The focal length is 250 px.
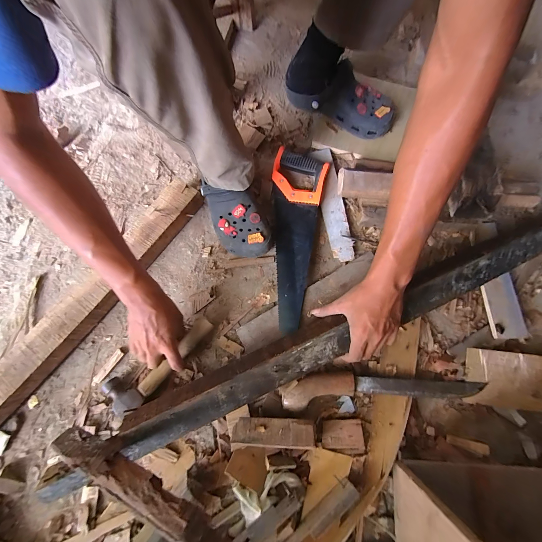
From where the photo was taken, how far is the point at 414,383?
1.440ft

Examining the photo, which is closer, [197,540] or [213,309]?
[197,540]

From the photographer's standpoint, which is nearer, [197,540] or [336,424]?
[197,540]

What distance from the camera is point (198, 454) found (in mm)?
443

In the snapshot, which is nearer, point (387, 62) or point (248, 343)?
point (248, 343)

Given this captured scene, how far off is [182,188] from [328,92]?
1.200 feet

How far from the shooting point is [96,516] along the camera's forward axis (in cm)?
41.5

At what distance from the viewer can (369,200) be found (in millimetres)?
514

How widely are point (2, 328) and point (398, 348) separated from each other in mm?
779

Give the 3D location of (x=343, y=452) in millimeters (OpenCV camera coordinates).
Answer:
(128, 322, 443)

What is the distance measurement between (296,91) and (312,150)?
0.126 meters

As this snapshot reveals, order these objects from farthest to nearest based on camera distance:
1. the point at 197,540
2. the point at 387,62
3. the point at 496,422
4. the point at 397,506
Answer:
the point at 387,62 → the point at 496,422 → the point at 397,506 → the point at 197,540

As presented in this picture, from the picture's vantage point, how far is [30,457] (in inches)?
17.43

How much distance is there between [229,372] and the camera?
37.1 centimetres

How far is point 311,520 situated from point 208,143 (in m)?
0.561

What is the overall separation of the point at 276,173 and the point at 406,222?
0.331 m

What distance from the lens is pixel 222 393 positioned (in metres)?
0.367

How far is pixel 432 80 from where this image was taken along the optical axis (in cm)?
25.2

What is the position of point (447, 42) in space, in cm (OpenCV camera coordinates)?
(15.8, -20.5, 22.4)

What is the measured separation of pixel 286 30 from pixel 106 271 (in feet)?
2.547

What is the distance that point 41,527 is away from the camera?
41.4cm

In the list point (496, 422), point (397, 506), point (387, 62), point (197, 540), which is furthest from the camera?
point (387, 62)

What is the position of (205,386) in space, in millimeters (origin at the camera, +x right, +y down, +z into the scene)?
(-95, 169, 365)
